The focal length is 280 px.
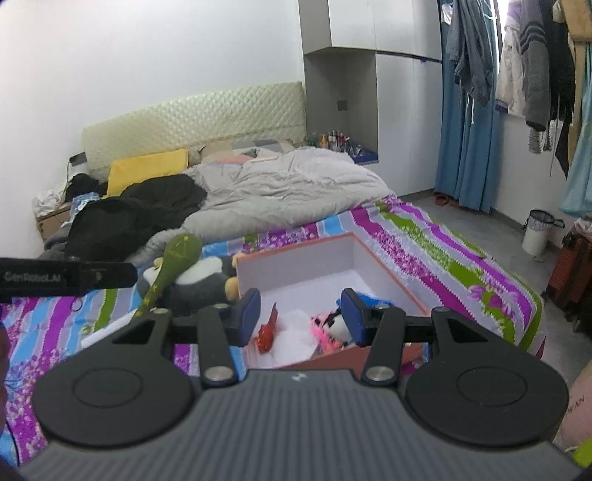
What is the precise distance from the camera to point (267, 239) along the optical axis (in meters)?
0.901

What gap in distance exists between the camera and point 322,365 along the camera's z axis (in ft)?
1.246

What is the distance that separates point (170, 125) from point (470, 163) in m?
2.431

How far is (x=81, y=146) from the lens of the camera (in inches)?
65.19

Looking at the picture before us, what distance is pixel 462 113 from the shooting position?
1896 millimetres

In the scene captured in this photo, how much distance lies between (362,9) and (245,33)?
0.923 m

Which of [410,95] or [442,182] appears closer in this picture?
[410,95]

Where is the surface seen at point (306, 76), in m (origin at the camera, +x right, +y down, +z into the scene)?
(0.063, -1.257, 2.003)

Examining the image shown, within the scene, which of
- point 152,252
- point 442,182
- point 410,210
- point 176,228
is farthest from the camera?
point 442,182

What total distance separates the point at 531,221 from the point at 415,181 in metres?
1.121

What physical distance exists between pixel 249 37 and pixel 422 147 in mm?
1727

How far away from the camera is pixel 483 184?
1927 mm

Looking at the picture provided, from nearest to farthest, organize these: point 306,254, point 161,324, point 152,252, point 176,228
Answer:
point 161,324
point 306,254
point 152,252
point 176,228

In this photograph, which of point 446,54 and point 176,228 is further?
point 446,54

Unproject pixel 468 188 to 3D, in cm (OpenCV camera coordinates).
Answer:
(145.7, -36.5, 203.3)

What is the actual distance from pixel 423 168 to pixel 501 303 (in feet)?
6.535

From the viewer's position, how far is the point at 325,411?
0.049 meters

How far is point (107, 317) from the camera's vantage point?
61.1 cm

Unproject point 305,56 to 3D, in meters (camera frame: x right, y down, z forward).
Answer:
(0.053, -1.409, 1.915)

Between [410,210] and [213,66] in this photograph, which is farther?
[213,66]

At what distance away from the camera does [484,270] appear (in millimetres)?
648

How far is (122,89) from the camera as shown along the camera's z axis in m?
1.613

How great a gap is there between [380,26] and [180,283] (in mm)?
2054
